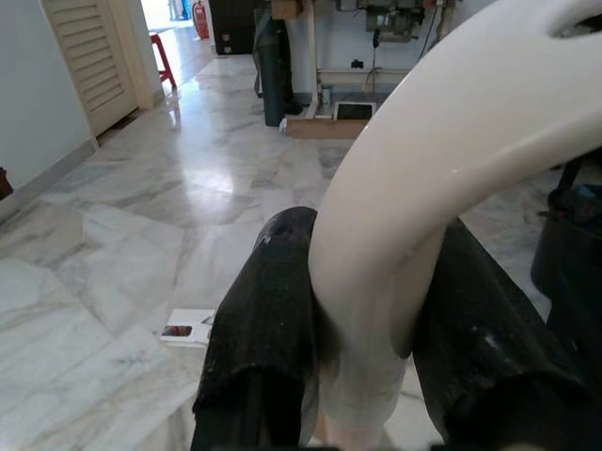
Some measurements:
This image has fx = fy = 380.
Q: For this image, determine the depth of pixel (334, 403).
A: 9 centimeters
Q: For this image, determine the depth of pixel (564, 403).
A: 7 centimeters
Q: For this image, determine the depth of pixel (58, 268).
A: 133 centimeters
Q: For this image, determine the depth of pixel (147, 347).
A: 104 centimeters
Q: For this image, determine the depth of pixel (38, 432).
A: 87 centimeters
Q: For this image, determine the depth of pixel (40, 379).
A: 97 centimeters
